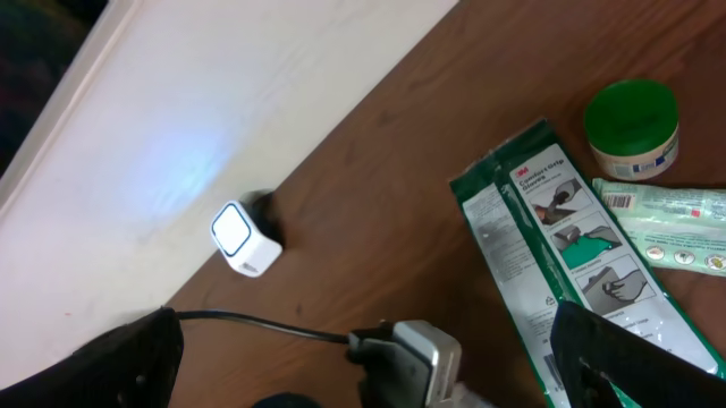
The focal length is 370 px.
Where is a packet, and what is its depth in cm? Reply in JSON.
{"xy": [560, 255], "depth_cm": 36.6}
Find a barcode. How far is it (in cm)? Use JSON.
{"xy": [616, 200], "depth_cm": 35.1}
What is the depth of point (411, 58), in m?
0.640
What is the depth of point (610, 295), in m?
0.326
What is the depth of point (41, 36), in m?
1.749
